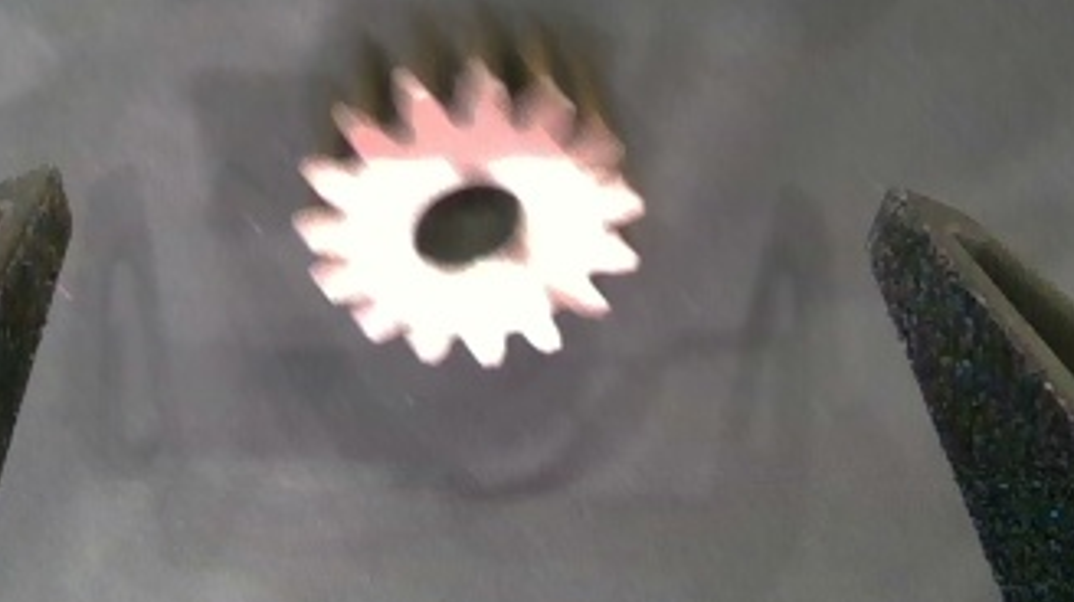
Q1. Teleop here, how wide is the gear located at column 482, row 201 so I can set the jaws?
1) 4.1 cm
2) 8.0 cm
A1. 1

